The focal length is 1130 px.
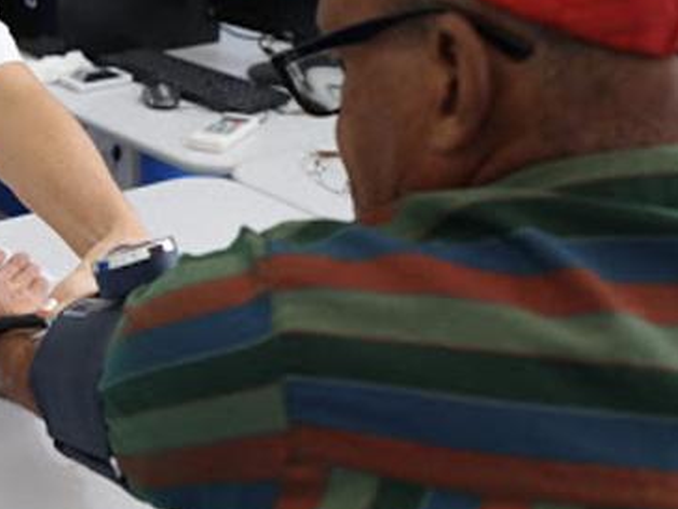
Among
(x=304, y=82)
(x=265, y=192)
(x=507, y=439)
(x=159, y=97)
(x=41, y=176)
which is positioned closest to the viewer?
(x=507, y=439)

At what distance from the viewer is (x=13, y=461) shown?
36.4 inches

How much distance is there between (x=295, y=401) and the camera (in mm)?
553

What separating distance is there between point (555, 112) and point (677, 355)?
0.13 metres

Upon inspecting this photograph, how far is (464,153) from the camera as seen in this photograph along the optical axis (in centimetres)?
61

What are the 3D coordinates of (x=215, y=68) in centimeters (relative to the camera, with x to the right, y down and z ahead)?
(-26, -40, 238)

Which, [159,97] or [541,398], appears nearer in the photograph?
[541,398]

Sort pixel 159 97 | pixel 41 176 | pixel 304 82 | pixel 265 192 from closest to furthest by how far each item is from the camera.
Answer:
pixel 304 82, pixel 41 176, pixel 265 192, pixel 159 97

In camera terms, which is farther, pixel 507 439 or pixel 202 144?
pixel 202 144

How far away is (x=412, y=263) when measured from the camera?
567 mm

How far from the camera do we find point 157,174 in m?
2.41

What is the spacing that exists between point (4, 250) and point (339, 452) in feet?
2.64

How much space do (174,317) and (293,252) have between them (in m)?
0.07

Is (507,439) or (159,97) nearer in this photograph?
(507,439)

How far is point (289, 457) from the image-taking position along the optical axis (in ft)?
1.83

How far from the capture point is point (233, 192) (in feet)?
5.20

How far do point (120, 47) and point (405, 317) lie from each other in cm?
197

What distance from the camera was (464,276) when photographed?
56cm

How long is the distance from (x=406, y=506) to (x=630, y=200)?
187mm

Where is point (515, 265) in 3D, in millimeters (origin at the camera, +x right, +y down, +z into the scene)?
(84, 5, 560)

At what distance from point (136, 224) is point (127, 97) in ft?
3.28

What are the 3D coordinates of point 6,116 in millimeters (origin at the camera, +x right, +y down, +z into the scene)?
(-401, -167, 1325)

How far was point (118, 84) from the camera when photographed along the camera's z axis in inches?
89.0
